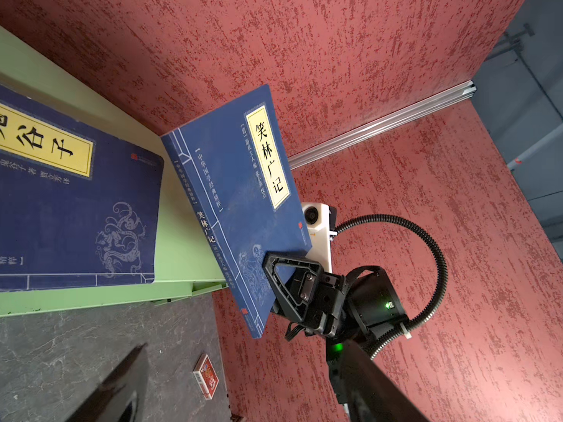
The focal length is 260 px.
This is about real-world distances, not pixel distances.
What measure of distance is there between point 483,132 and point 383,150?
254mm

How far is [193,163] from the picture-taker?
0.559 feet

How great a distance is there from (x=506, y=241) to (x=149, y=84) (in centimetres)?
93.1

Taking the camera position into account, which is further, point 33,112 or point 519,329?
point 519,329

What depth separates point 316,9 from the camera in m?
0.442

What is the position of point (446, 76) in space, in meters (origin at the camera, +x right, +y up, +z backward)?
(0.430, 0.337, -0.760)

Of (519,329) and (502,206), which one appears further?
(502,206)

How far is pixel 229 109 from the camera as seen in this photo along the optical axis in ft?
0.675

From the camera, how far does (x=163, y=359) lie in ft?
1.929

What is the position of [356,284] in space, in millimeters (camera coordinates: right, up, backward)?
(96, -92, -366)

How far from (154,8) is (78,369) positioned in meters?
0.558

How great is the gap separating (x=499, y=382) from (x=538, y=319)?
17.0 cm

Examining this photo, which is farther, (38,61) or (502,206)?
(502,206)

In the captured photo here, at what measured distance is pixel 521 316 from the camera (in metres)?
0.729

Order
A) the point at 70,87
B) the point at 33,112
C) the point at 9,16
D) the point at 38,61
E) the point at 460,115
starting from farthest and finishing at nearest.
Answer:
the point at 460,115 > the point at 9,16 > the point at 70,87 > the point at 38,61 > the point at 33,112

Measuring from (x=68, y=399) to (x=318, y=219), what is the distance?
0.476 metres

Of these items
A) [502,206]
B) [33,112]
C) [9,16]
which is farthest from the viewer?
[502,206]

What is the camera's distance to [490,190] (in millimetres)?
795

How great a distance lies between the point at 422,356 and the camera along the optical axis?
763 mm

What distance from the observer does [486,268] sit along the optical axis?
0.764 meters

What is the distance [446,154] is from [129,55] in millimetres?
861

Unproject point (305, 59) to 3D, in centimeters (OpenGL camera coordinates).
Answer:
(4.3, 28.7, -53.6)

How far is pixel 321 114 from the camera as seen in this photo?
74.5 cm
